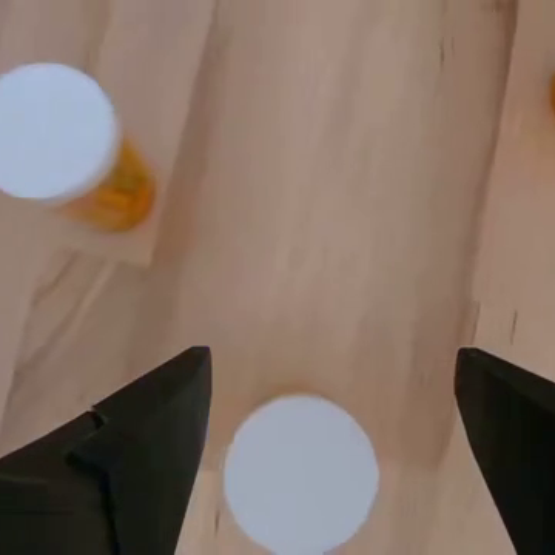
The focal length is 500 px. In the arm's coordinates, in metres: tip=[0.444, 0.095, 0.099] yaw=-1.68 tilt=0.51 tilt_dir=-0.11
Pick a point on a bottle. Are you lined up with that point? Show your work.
Bottle: pixel (299, 472)
Spot straight below the gripper: (319, 361)
Offset right in the picture: about -0.009 m
Offset up in the picture: about -0.030 m
Picture right, in the arm's axes = (cos(yaw), sin(yaw)) = (cos(-1.68), sin(-1.68)) = (-0.109, -0.994)
Picture up, in the arm's axes = (-sin(yaw), cos(yaw)) = (0.994, -0.109)
Move = offset right * picture right + offset up * picture up = -0.009 * (-0.109, -0.994) + (-0.030) * (0.994, -0.109) = (-0.029, 0.012) m
Target = tip + move = (0.444, 0.095) + (-0.029, 0.012) = (0.415, 0.107) m
Length of the move = sqrt((-0.029)^2 + 0.012^2) = 0.031 m
Lined up (within 0.02 m)? 0.031 >= 0.02, so no
